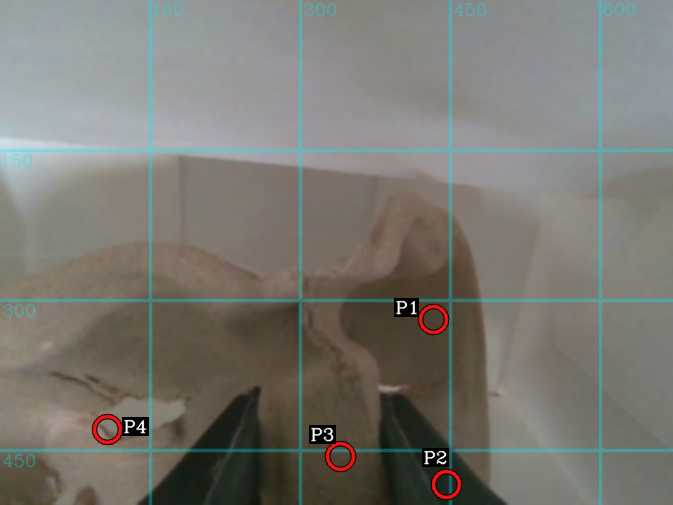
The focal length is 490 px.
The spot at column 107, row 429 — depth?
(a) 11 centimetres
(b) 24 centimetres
a
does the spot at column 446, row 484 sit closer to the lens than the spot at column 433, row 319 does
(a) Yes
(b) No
a
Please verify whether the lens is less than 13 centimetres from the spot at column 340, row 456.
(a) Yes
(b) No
a
